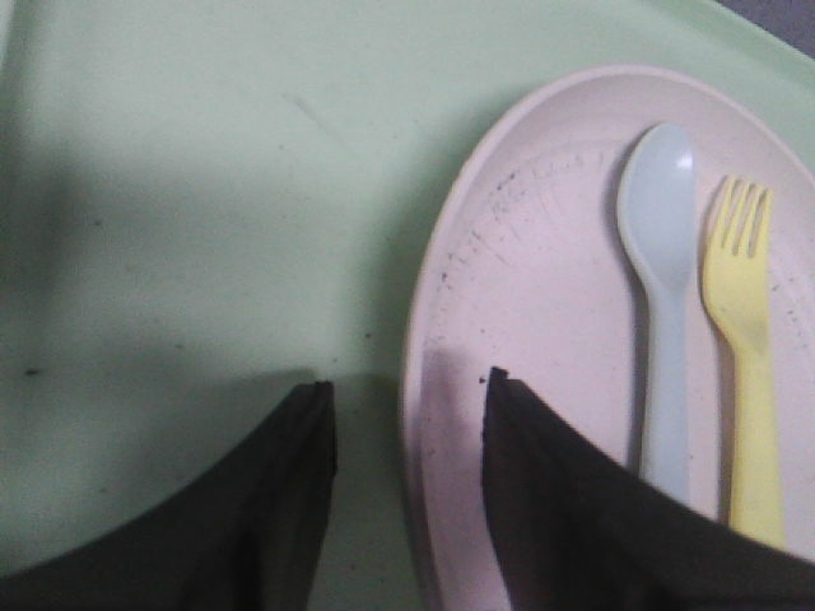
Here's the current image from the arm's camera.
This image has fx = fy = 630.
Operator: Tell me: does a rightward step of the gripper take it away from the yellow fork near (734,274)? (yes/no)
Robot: no
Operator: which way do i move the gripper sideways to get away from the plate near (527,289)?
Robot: left
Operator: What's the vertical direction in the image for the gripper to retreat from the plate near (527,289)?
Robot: down
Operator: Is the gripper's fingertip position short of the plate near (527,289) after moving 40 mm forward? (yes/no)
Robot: yes
